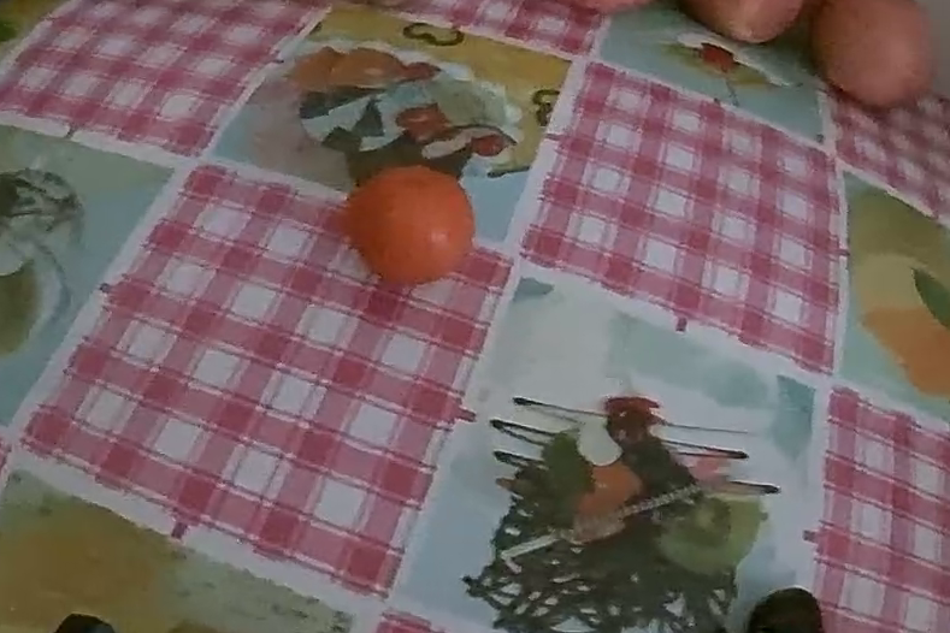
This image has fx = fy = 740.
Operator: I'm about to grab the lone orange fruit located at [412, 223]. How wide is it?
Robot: 0.038 m
